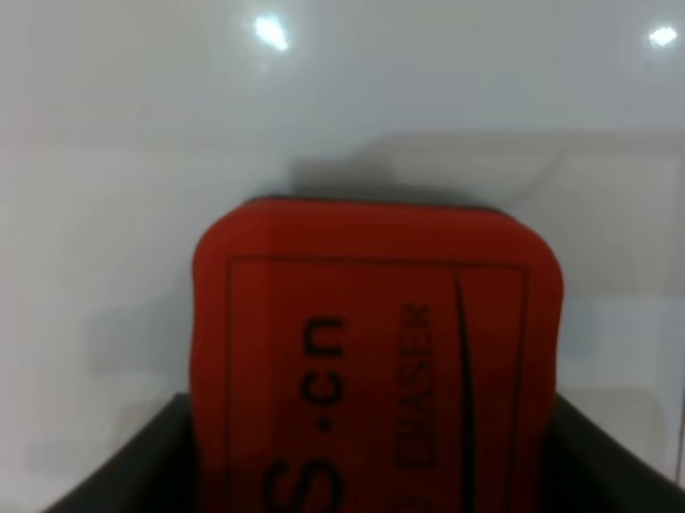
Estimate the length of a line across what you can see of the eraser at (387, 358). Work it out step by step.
Physical size ≈ 5.4 cm
Edges: (191, 352), (555, 364)
Size in the image = √((555 − 191)² + (364 − 352)²) = 364 px
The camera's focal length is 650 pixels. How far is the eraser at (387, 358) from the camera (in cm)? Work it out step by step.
Depth = focal length × physical size ÷ size in the image = 650 × 5.4 ÷ 364 = 9.6 cm
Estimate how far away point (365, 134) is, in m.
0.132
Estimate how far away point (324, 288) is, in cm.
9.5
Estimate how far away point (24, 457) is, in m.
0.142
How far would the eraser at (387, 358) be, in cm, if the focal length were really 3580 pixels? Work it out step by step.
Depth = focal length × physical size ÷ size in the image = 3580 × 5.4 ÷ 364 = 53.1 cm
